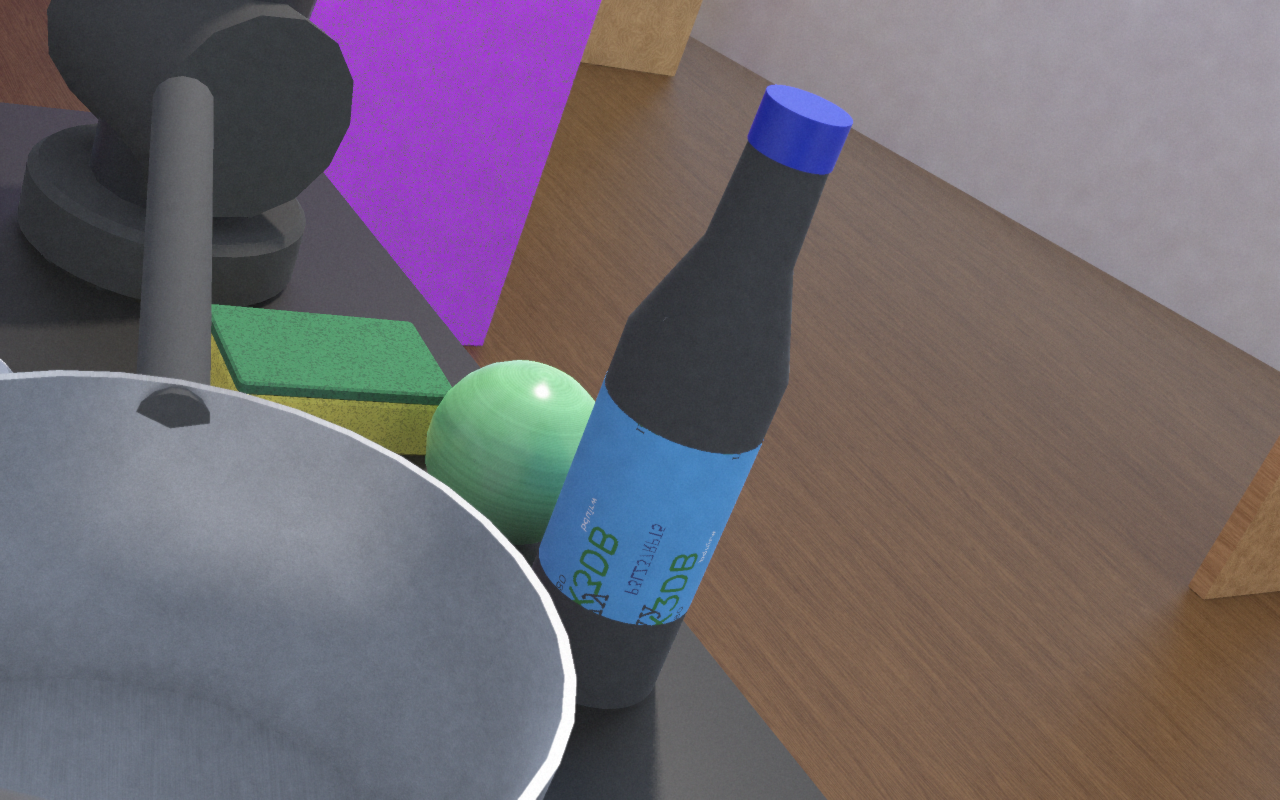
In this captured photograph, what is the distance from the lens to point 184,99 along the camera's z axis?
1.968ft

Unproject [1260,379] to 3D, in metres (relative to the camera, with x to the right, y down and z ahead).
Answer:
(1.269, -0.042, 3.432)

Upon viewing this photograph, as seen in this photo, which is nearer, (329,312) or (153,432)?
(153,432)

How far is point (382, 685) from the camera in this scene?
51.7 cm

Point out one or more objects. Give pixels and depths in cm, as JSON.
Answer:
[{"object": "sponge", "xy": [332, 370], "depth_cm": 69.6}]

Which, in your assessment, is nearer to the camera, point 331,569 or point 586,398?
point 331,569

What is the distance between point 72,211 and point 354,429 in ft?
0.546

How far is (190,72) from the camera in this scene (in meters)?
0.701

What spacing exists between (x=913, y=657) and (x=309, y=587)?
5.292 feet

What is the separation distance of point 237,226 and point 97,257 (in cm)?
6.6

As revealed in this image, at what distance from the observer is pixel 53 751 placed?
19.79 inches

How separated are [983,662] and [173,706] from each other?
5.515ft

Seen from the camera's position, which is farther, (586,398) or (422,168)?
(422,168)

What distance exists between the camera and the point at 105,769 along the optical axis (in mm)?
504

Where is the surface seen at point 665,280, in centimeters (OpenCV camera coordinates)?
(0.9, -4.1, 56.9)

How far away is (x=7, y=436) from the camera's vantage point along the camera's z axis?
47.2 cm

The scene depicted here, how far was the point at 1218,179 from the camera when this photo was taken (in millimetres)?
3522

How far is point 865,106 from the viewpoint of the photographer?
13.025ft
